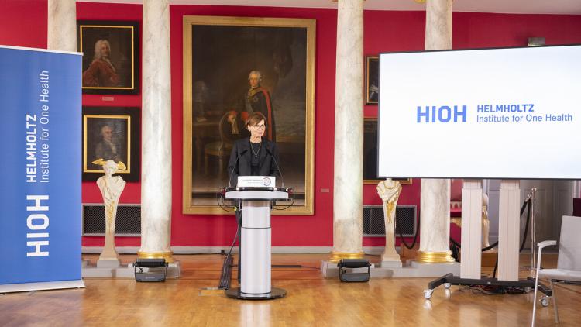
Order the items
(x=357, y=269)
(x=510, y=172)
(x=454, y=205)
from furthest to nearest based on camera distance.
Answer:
1. (x=454, y=205)
2. (x=357, y=269)
3. (x=510, y=172)

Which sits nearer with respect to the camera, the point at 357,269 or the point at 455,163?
the point at 455,163

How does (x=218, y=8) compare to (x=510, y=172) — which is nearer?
(x=510, y=172)

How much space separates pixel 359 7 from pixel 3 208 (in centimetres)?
455

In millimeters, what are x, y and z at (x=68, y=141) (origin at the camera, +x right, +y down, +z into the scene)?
(-2178, -217, 6305)

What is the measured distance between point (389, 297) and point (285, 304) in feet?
3.65

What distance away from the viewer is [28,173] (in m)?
6.07

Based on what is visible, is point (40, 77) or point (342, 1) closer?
point (40, 77)

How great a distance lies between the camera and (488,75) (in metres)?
5.96

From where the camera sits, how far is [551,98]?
227 inches

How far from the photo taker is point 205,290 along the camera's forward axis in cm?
649

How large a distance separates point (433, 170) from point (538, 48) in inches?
57.1

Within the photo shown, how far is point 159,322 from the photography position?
195 inches

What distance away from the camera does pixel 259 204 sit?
5543 mm

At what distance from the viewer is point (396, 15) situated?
1028cm

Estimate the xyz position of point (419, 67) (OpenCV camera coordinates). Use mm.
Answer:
(1243, -922, 6191)

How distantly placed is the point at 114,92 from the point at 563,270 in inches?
280

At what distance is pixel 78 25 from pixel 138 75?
118cm

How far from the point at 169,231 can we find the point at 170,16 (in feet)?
12.9

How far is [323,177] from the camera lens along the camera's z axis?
10.1 meters

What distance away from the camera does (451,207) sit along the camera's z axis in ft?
31.4

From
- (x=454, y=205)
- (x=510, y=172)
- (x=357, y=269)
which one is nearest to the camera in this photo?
(x=510, y=172)

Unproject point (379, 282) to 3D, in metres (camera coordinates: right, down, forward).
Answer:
(1.00, 1.34, 7.23)
